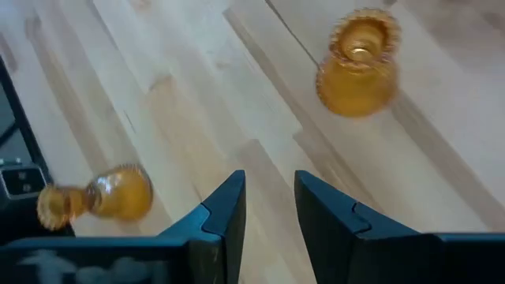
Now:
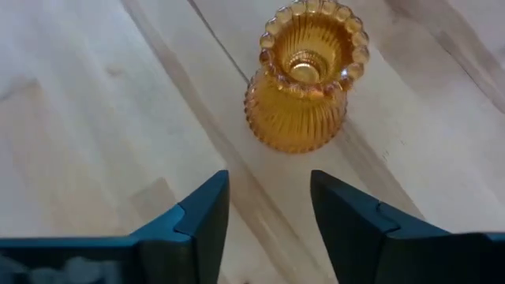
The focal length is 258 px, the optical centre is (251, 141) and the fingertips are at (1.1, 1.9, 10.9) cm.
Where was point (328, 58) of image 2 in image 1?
[375, 43]
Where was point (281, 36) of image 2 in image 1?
[343, 33]
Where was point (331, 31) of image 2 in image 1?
[375, 27]
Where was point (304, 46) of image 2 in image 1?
[359, 38]
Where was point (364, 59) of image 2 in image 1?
[397, 43]
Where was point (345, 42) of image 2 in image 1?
[384, 33]
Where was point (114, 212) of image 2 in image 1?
[224, 162]
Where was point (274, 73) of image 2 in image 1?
[339, 57]
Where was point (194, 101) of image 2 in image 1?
[278, 83]
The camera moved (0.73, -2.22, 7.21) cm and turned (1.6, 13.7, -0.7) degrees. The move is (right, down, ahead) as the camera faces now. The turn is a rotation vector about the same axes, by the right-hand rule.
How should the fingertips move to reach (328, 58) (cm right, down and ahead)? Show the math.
In image 1: (375, 43)
Lens distortion: small
Without the rotation = (375, 43) rotated by (-1.6, -13.7, 0.7) degrees = (306, 60)
Parallax in x = 306 − 328 = -22 px
Pixels from centre = 306 − 251 = 55 px
Depth = (focal length × move right − pixels from centre × move ahead) ÷ parallax = (258 × 0.73 − 55 × 7.21) ÷ (-22) = (188.34 − 396.55) ÷ (-22) = -208.21 ÷ (-22) = 9.5 cm
Right of the camera = (x − centre x) × depth ÷ focal length = (328 − 251) × 9.5 ÷ 258 = 2.8 cm
Down from the camera = (y − centre y) × depth ÷ focal length = (58 − 141) × 9.5 ÷ 258 = -3.1 cm
Offset = (right, down, depth) − fingertips = (2.8, -3.1, 9.5) − (1.1, 1.9, 10.9) = (1.7, -5.0, -1.4) cm
Between the fingers? no
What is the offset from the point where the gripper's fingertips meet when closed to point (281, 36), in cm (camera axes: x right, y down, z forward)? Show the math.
In image 1: (343, 33)
Lens distortion: small, but the parallax is too slight for a reliable depth
Estimated depth ≈ 9.2 cm
Right of the camera = (x − centre x) × depth ÷ focal length = (281 − 251) × 9.2 ÷ 258 = 1.1 cm
Down from the camera = (y − centre y) × depth ÷ focal length = (36 − 141) × 9.2 ÷ 258 = -3.7 cm
Offset = (right, down, depth) − fingertips = (1.1, -3.7, 9.2) − (1.1, 1.9, 10.9) = (0.0, -5.6, -1.7) cm
Between the fingers? no
